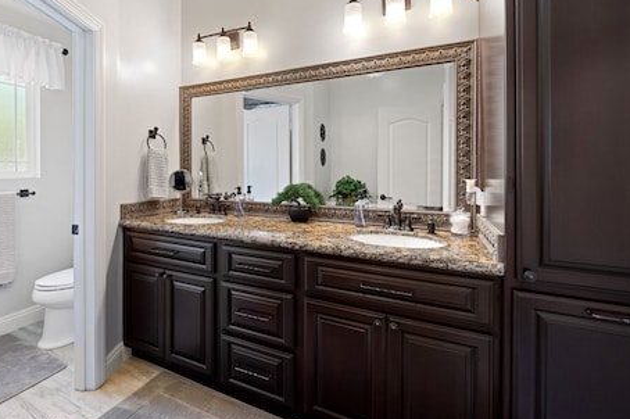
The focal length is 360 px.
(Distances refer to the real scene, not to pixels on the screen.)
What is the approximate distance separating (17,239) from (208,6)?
7.55ft

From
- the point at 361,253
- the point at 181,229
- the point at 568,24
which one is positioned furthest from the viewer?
the point at 181,229

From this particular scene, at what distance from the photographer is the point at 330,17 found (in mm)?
2218

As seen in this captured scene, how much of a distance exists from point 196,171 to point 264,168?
0.60 metres

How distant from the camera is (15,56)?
7.50 feet

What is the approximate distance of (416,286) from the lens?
1.50 m

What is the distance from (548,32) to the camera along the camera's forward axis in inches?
47.6

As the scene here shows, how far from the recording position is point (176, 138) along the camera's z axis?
2.72 metres

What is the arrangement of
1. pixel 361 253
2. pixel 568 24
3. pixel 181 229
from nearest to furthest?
pixel 568 24
pixel 361 253
pixel 181 229

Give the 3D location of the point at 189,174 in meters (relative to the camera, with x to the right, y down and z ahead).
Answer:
(-0.95, -0.27, 2.60)

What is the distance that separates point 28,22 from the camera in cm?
245

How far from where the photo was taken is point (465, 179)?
2026mm

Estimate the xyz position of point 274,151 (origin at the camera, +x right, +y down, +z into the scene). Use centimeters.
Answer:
(-30, -41, 250)

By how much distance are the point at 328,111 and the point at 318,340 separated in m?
1.36

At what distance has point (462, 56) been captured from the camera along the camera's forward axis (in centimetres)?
197

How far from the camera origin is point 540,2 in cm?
121

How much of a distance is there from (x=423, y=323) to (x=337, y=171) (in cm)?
111

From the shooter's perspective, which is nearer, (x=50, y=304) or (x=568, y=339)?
(x=568, y=339)

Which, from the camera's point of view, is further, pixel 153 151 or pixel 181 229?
pixel 153 151

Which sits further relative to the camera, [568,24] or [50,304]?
[50,304]

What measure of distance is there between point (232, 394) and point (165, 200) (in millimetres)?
1387

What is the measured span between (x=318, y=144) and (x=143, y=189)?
1.25 m

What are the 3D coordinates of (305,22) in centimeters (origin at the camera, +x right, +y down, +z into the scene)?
(-7, -123, 228)
